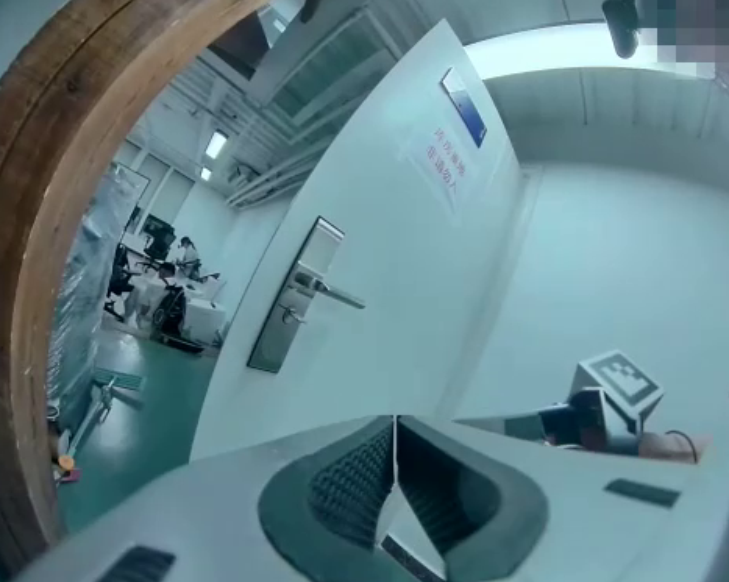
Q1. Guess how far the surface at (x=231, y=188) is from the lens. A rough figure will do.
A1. The surface at (x=231, y=188) lies at roughly 431 cm from the camera.

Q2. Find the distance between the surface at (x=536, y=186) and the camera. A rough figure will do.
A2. The estimated depth of the surface at (x=536, y=186) from the camera is 101 cm.

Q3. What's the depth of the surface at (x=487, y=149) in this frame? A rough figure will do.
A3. The surface at (x=487, y=149) appears at a camera distance of 78 cm.

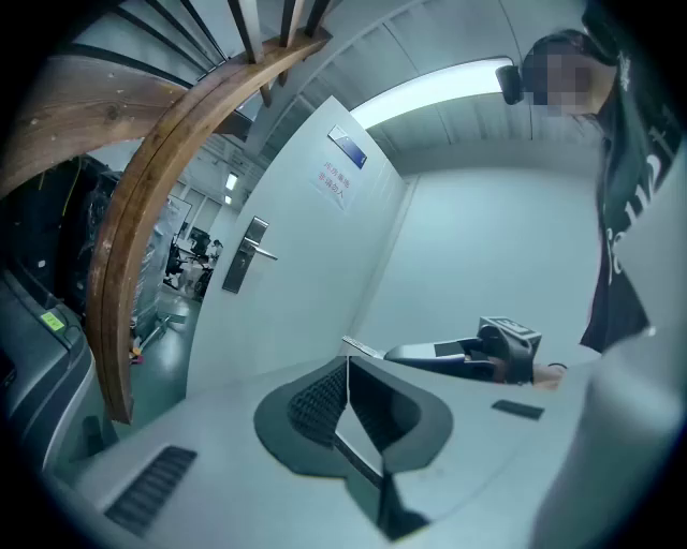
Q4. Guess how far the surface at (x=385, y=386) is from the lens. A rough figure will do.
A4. The surface at (x=385, y=386) lies at roughly 7 cm from the camera.

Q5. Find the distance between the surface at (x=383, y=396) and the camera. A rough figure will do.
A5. The estimated depth of the surface at (x=383, y=396) from the camera is 7 cm.

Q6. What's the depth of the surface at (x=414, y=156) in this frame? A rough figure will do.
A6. The surface at (x=414, y=156) appears at a camera distance of 132 cm.

